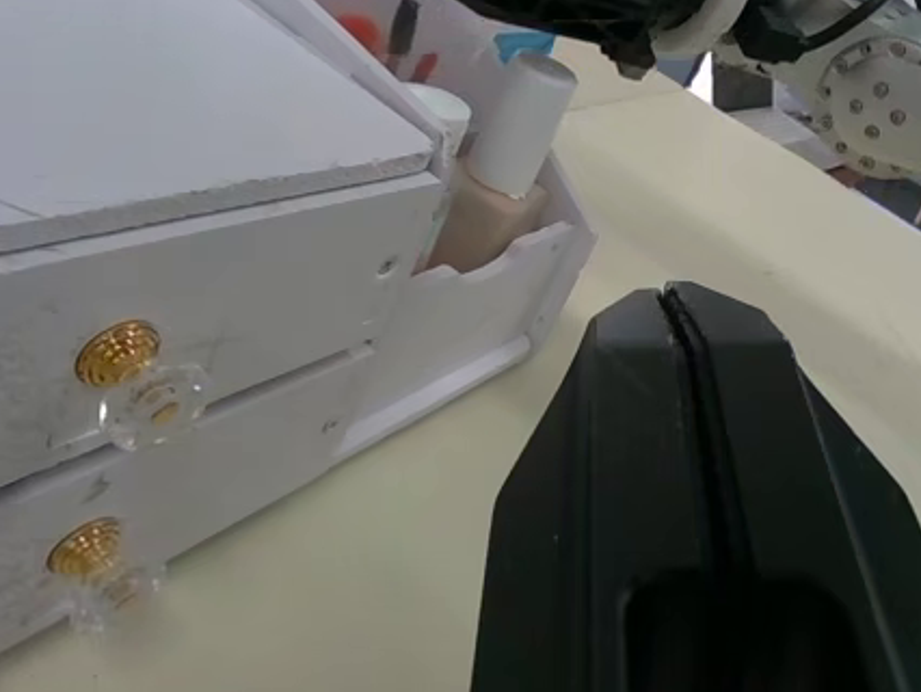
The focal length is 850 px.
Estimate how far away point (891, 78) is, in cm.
32.2
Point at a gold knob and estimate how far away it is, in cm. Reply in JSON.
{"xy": [119, 351], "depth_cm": 14.7}
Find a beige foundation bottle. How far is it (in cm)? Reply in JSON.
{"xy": [498, 200], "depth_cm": 29.1}
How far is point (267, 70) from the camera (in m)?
0.197
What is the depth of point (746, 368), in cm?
7.4
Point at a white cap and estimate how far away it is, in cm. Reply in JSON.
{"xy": [509, 152], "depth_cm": 28.4}
